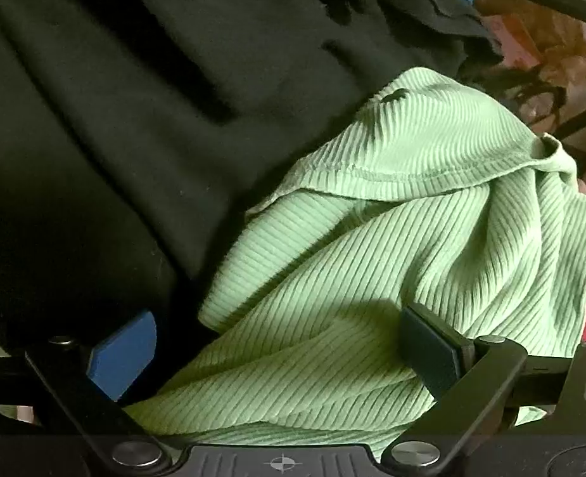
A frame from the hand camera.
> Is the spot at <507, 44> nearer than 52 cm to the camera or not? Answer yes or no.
no
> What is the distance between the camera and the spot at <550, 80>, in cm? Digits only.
68.3
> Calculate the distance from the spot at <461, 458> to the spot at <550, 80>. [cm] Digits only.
80.7
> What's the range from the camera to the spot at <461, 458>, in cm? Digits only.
5.1
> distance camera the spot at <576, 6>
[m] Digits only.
0.327
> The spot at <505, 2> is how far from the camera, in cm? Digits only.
67.8
